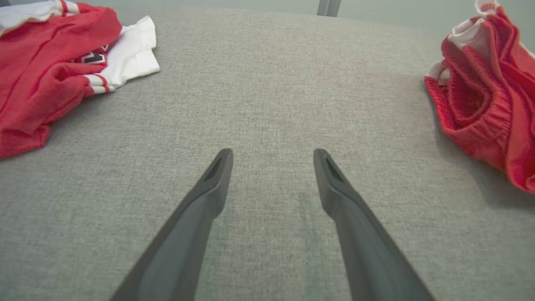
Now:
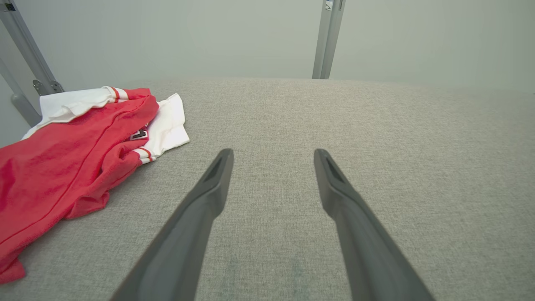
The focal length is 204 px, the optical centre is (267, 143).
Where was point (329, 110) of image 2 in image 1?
[339, 46]
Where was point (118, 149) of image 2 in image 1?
[56, 69]
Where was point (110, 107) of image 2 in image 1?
[55, 21]
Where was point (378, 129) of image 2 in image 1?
[397, 69]
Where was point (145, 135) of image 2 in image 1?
[102, 60]
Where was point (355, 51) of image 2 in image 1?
out of view
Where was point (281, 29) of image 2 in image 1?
out of view
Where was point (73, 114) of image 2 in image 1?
[3, 27]
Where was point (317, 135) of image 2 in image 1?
[323, 71]
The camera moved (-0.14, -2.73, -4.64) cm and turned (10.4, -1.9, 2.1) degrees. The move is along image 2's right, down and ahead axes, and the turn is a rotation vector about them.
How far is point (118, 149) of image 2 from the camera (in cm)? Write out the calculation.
Match in image 1: (56, 69)
Lens distortion: too large to triangulate
Estimated depth ≈ 18.9 cm
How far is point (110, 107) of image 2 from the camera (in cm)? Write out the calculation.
Match in image 1: (55, 21)
Lens distortion: too large to triangulate
Estimated depth ≈ 24.3 cm
